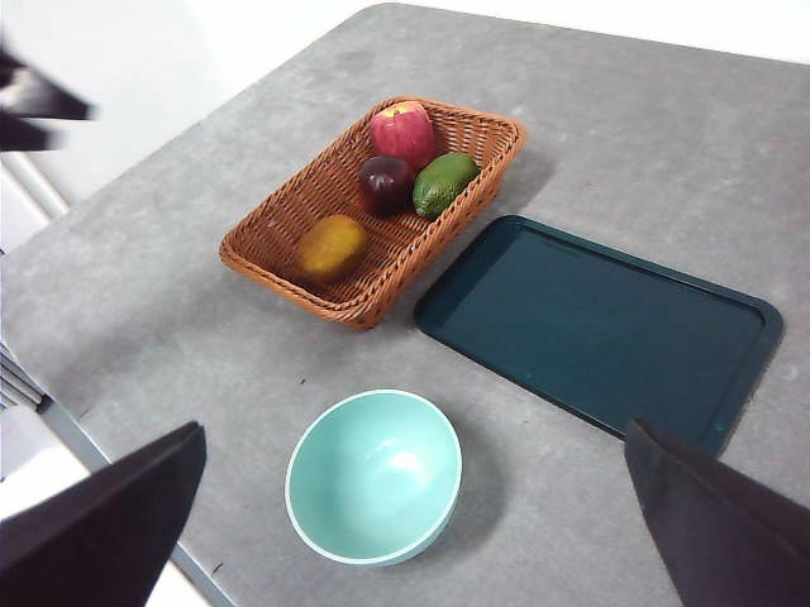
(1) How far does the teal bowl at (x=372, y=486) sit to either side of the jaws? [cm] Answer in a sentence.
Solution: The off-center distance of the teal bowl at (x=372, y=486) from the gripper centerline is 3.2 cm left.
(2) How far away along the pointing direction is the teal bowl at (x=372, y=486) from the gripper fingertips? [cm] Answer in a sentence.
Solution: The axial distance from the jaws to the teal bowl at (x=372, y=486) is 24.2 cm.
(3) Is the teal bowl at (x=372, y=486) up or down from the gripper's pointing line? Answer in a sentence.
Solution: To aim directly at the teal bowl at (x=372, y=486), the end effector must shift, in its own frame, down.
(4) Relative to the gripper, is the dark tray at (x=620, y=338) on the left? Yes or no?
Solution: no
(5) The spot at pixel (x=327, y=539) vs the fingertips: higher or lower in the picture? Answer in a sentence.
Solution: The spot at pixel (x=327, y=539) is lower in the picture.
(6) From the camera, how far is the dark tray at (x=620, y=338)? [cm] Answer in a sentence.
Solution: The camera is separated from the dark tray at (x=620, y=338) by 46.5 cm.
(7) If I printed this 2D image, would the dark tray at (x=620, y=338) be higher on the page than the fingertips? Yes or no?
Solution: Yes.
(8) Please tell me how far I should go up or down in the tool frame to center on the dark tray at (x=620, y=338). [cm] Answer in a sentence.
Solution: The up/down move of the end effector in its own frame that lines it up with the dark tray at (x=620, y=338) is 12.4 cm down.
